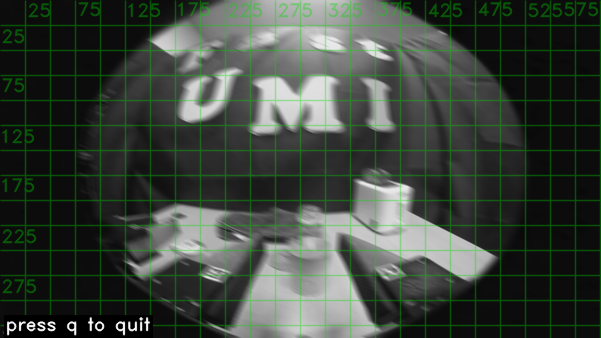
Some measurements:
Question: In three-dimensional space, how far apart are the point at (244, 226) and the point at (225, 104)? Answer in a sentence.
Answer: As the crow flies, the point at (244, 226) to the point at (225, 104) is 53.0 cm.

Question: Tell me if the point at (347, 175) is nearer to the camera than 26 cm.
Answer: no

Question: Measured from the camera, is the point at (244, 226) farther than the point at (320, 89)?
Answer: no

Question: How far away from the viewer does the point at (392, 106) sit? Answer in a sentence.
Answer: Measured from the camera, the point at (392, 106) is 52.4 cm away.

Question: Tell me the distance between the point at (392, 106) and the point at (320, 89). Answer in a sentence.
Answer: The Euclidean distance from the point at (392, 106) to the point at (320, 89) measures 33.2 cm.

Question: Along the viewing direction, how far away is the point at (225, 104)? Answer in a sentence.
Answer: The depth of the point at (225, 104) is 50.4 cm.

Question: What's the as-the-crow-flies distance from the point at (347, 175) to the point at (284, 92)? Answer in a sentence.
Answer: The direct distance between the point at (347, 175) and the point at (284, 92) works out to 44.2 cm.

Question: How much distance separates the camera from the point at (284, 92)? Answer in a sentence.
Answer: Along the camera's viewing axis, the point at (284, 92) is 50.7 cm out.

